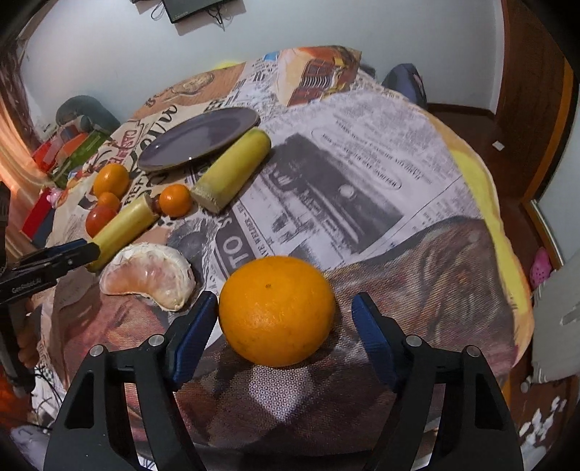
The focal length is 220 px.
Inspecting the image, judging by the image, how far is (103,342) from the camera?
120 millimetres

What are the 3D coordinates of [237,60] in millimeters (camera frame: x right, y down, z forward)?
(-270, -1049, 979)

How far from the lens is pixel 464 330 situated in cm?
9.6

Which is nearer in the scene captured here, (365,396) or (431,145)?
(365,396)

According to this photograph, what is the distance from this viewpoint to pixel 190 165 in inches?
10.16

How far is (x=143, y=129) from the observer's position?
0.430m

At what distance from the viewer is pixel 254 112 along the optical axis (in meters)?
0.297

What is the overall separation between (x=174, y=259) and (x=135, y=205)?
0.326ft

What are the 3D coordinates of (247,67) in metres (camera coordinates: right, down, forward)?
(-0.099, -0.480, 0.482)

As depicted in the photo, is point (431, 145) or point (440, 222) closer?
point (440, 222)

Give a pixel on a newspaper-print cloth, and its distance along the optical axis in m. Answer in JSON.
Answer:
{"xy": [362, 163], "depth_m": 0.193}

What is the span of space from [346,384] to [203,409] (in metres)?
0.077

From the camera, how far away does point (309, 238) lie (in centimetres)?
16.1

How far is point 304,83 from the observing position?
34.3cm

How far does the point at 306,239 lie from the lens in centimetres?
16.1

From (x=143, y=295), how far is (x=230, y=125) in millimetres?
263

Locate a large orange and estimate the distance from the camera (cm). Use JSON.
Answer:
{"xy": [277, 310], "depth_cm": 8.6}

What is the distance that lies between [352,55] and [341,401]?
735 millimetres

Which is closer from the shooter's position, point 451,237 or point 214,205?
point 451,237
